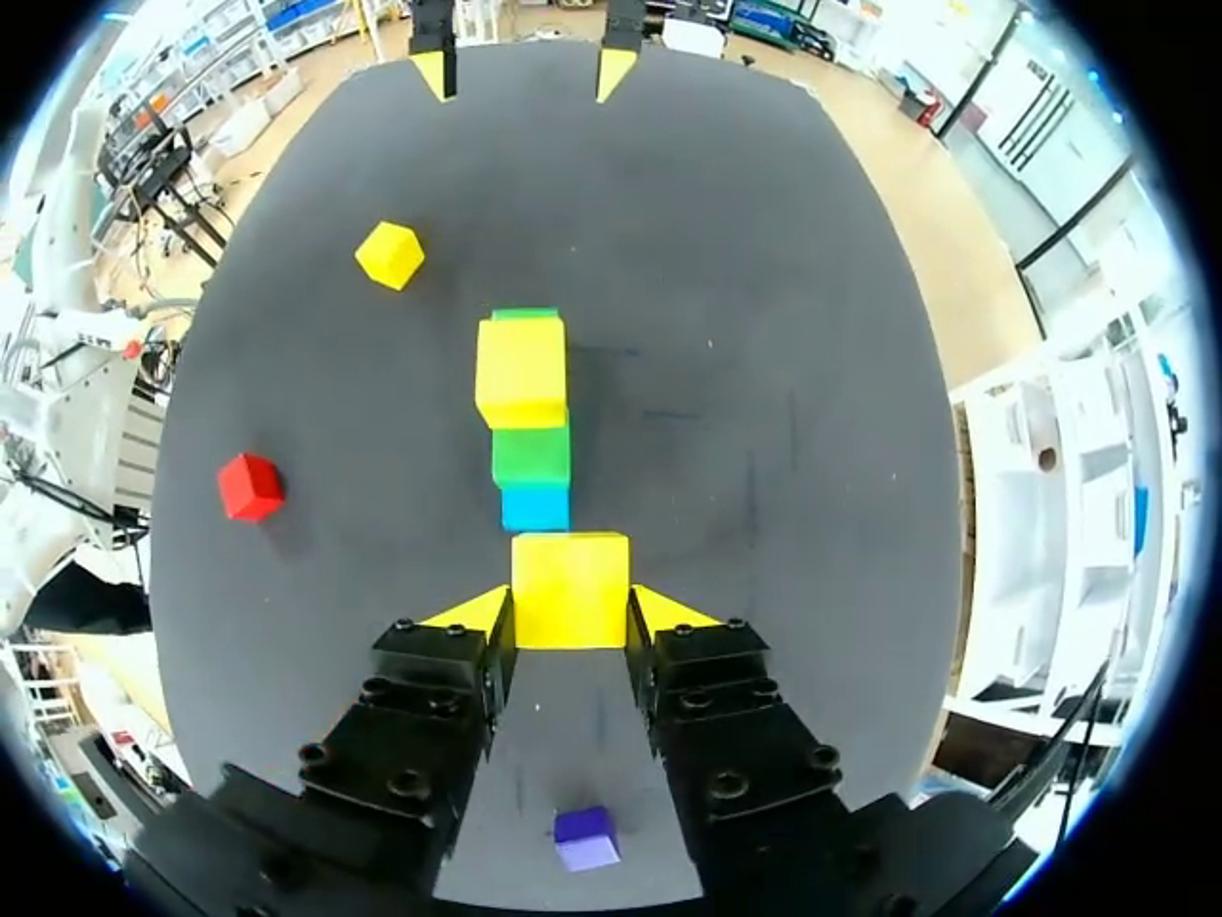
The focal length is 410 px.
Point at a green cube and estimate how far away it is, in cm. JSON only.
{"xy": [527, 457], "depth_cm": 15.6}
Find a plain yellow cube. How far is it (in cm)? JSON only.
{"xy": [569, 577], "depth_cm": 9.9}
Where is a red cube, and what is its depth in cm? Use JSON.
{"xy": [252, 495], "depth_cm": 17.2}
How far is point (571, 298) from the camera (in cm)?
23.7
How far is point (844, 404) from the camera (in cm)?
23.0
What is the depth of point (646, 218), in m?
0.26
